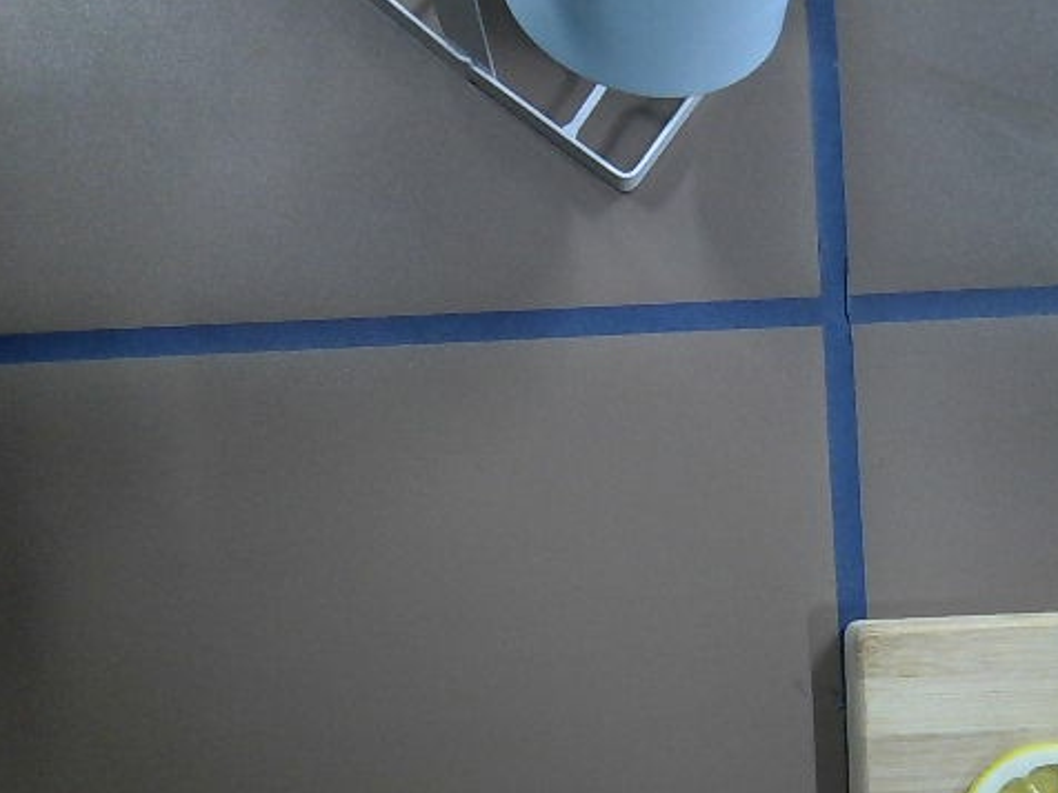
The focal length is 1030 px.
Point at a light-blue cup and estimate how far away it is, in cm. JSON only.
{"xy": [639, 34], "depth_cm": 24.0}
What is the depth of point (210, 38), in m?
0.349
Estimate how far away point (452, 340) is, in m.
0.349
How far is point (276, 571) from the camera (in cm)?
34.6
